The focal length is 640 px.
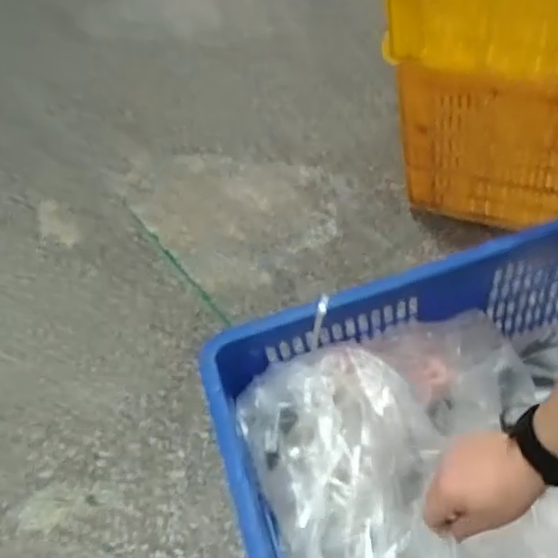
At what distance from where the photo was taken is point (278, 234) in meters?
1.169

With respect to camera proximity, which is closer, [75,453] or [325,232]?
[75,453]

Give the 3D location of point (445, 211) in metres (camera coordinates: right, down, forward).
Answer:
(0.300, -0.122, 1.114)

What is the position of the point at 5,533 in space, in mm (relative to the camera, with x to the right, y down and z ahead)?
(-368, 351, 936)

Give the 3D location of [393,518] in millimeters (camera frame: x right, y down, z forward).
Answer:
(106, 219, 566)

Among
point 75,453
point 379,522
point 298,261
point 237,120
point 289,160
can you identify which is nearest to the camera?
point 379,522

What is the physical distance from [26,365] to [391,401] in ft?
2.265

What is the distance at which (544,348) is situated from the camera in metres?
0.843

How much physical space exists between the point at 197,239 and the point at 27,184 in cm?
39.9

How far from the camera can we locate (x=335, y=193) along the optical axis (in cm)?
117.8

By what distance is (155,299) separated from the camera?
1.146 meters

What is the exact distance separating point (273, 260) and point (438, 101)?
0.389 meters

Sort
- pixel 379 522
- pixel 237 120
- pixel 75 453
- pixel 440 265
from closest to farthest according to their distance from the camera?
pixel 379 522
pixel 440 265
pixel 75 453
pixel 237 120

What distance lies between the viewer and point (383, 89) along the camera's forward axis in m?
1.326

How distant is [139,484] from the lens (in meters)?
0.943

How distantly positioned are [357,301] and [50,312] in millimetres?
649

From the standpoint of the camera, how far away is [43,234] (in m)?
1.309

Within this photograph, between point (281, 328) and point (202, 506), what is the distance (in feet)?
1.140

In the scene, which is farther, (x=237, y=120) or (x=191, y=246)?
(x=237, y=120)

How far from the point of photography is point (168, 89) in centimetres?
151.3

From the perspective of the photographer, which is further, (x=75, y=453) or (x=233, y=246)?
(x=233, y=246)

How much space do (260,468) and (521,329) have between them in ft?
1.404

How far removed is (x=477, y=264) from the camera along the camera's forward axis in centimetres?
70.1
